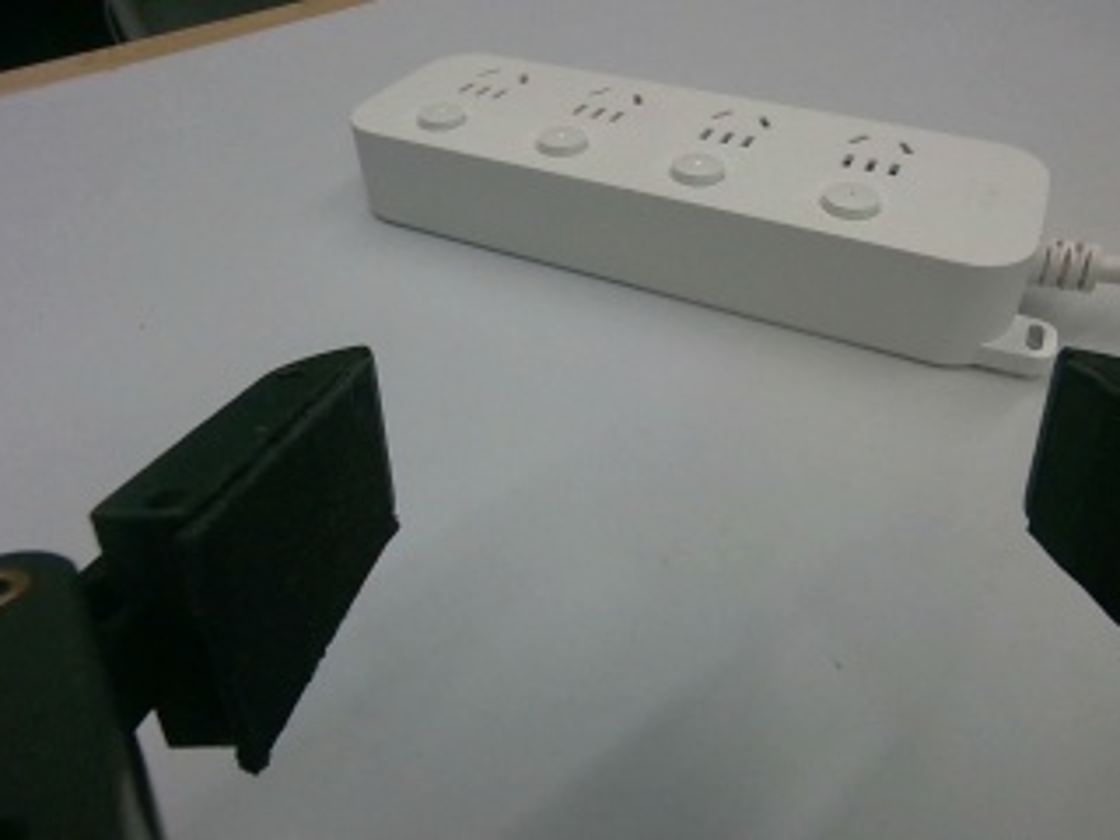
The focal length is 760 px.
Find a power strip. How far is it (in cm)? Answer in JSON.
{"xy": [838, 225], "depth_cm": 18.8}
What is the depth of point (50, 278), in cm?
23.2
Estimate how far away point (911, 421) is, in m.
0.182
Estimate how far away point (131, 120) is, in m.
0.311
